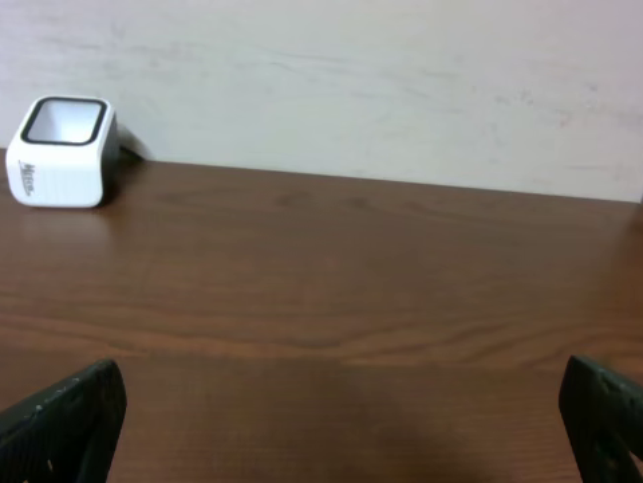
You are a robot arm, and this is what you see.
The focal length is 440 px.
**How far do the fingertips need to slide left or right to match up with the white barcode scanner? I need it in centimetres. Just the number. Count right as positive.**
-27

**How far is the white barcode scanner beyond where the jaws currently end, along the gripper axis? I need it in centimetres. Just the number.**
35

